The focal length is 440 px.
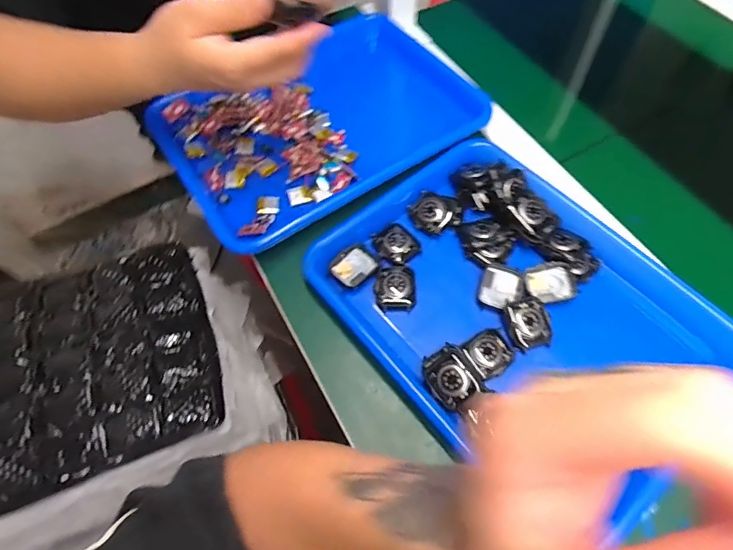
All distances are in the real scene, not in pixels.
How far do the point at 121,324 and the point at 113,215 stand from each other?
3.264ft

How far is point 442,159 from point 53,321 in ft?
1.590

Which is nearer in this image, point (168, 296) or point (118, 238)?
point (168, 296)

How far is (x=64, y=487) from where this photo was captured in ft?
1.445

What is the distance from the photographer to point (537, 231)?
1.368 ft

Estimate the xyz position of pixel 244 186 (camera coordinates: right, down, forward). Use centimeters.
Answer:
(-13.0, -9.6, 48.4)

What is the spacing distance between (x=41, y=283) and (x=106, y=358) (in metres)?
0.148

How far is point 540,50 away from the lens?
0.812 metres

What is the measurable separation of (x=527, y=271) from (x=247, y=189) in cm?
30.1

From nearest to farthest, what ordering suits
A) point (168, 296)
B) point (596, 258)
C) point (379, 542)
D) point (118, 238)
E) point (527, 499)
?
point (527, 499), point (379, 542), point (596, 258), point (168, 296), point (118, 238)

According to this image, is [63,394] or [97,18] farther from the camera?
[97,18]

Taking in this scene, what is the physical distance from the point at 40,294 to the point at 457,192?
50.5 centimetres

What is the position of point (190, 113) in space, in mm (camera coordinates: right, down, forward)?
(-202, -188, 525)

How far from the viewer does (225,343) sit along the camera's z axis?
547 mm

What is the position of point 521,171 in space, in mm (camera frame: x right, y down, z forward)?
(158, -105, 438)

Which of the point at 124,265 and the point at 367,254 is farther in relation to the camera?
the point at 124,265

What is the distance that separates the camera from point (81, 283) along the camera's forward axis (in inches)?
21.44

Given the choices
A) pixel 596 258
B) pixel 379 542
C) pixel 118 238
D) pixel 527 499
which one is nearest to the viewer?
pixel 527 499

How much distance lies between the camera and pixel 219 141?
19.70 inches

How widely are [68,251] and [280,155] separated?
42.47 inches

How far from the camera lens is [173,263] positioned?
0.586 m

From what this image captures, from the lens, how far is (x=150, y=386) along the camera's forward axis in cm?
48.2

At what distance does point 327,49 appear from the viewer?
1.904 feet
